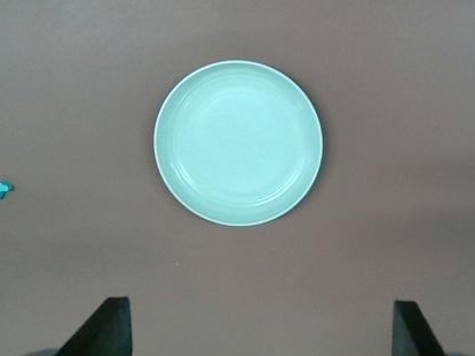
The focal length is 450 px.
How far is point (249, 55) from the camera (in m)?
0.533
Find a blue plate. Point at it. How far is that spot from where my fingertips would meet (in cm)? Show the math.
Where the fingertips would meet: at (266, 310), depth: about 16.4 cm
Blue plate: at (238, 129), depth: about 54.3 cm
Forward = object depth - fingertip depth = 54.3 - 16.4 = 37.9 cm
Right of the fingertips: about -5.9 cm
Down from the fingertips: about -8.2 cm
Straight-line distance = sqrt(forward^2 + right^2 + down^2) = sqrt(37.9^2 + (-5.9)^2 + (-8.2)^2) = 39.2 cm
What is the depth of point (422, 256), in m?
0.578
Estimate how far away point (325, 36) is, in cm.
52.9
